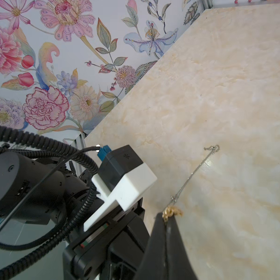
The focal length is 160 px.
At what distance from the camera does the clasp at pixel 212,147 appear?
0.307m.
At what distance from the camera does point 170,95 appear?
0.472m.
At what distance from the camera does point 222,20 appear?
0.492m.
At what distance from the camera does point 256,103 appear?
0.288m.
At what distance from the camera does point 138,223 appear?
0.176m.
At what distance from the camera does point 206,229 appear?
0.249m.
